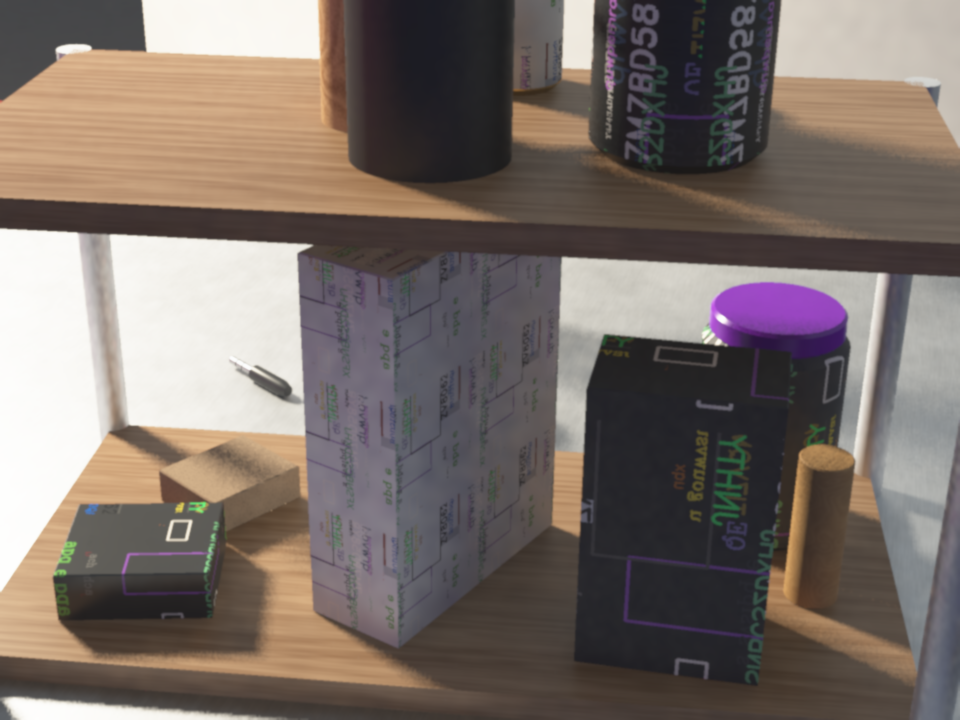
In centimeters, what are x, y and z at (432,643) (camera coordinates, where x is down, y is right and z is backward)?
(15.1, -2.5, -81.7)

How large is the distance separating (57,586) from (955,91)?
1101 mm

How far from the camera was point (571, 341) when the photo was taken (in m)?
1.193

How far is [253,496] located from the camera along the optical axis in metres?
0.919

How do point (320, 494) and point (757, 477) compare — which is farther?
point (320, 494)

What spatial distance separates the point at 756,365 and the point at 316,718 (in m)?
0.286

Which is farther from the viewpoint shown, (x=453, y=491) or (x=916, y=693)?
(x=453, y=491)

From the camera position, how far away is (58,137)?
0.767 m

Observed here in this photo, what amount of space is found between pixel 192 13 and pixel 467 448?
3.543 ft

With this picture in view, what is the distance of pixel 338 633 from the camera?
2.703 feet

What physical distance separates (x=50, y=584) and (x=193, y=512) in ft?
0.290

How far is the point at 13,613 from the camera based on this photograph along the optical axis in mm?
837

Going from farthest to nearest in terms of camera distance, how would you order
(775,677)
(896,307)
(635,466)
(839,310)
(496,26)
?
(896,307)
(839,310)
(775,677)
(635,466)
(496,26)

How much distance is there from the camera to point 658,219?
0.672 meters

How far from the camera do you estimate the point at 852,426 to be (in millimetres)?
1073

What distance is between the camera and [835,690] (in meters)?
0.785

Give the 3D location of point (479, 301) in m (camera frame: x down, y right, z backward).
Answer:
(-0.030, 0.000, -0.788)
